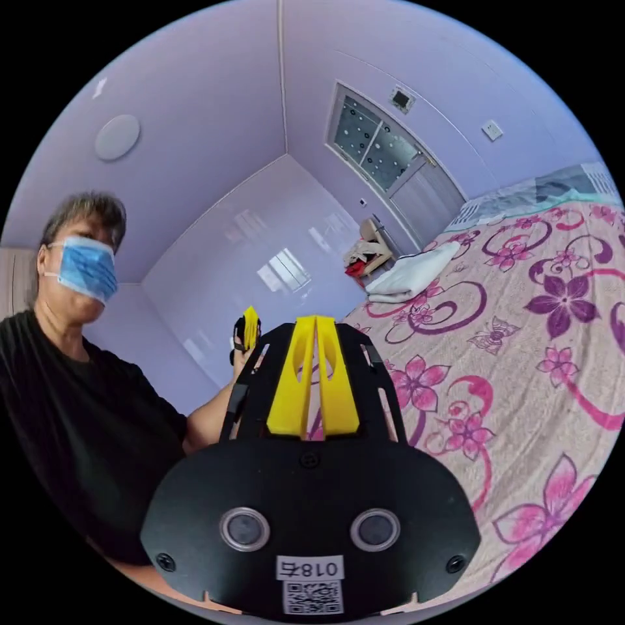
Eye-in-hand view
If I'm looking through this camera, how far away is pixel <368, 248>? Roughly is fine. Use a full sentence. -> The z-distance from the camera to pixel <368, 248> is 2.2 m.
If I'm looking through this camera, how far away is pixel <366, 263>? Roughly is fine. Use a full sentence. -> The z-distance from the camera to pixel <366, 263> is 2.3 m.
If I'm looking through this camera, how far away is pixel <256, 263>? Roughly is fine. Use a full sentence. -> The z-distance from the camera to pixel <256, 263> is 2.6 m.
If I'm looking through this camera, how far away is pixel <165, 261>? Roughly is fine. Use a full sentence. -> The z-distance from the camera to pixel <165, 261> is 2.5 m.
If I'm looking through this camera, how far away is pixel <266, 252>? Roughly is fine. Use a full sentence. -> The z-distance from the camera to pixel <266, 252> is 2.6 m.
If I'm looking through this camera, how far away is pixel <439, 218>? Roughly is fine. Use a full sentence. -> The z-distance from the camera to pixel <439, 218> is 1.3 m.
Report the point-to-point distance between pixel <165, 261> and pixel <266, 252>. Roughly is fine. Use a full sentence. -> From pixel <165, 261> to pixel <266, 252> it is 1.9 m.
